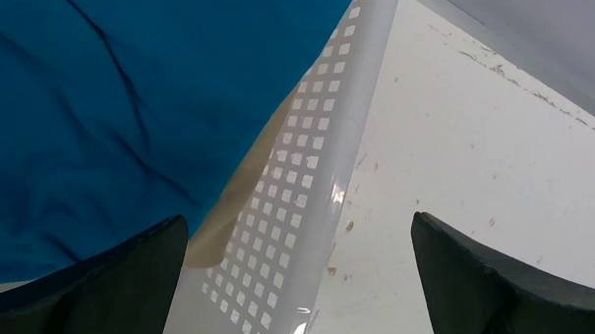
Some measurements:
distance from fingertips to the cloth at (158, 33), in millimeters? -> 105
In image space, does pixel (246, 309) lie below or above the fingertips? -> below
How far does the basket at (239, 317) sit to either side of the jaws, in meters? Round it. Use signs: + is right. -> -0.04
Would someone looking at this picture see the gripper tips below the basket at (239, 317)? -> no
